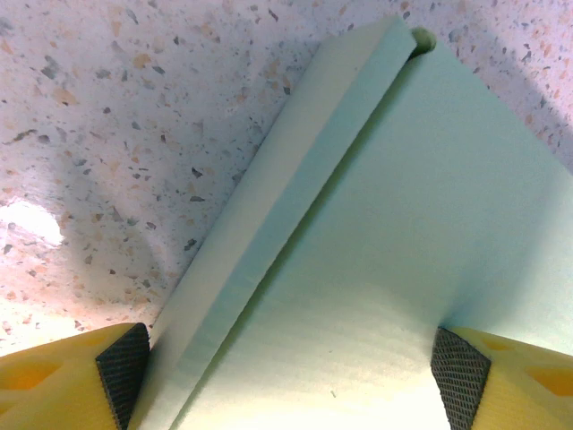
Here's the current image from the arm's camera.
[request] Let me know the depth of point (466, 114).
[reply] 0.075 meters
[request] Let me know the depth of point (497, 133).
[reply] 0.080 meters
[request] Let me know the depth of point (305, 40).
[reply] 0.088 meters
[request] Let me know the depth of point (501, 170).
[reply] 0.084 meters
